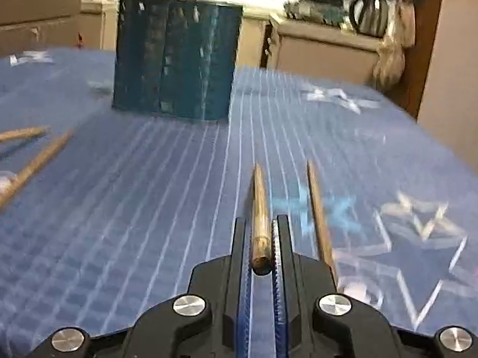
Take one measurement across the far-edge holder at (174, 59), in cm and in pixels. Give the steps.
True size ≈ 14.3 cm
Edges: (115, 49), (235, 66)
Size in pixels = √((235 - 115)² + (66 - 49)²) = 121 px
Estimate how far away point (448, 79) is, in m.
1.435
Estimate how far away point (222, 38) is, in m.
0.430
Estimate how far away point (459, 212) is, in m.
0.310
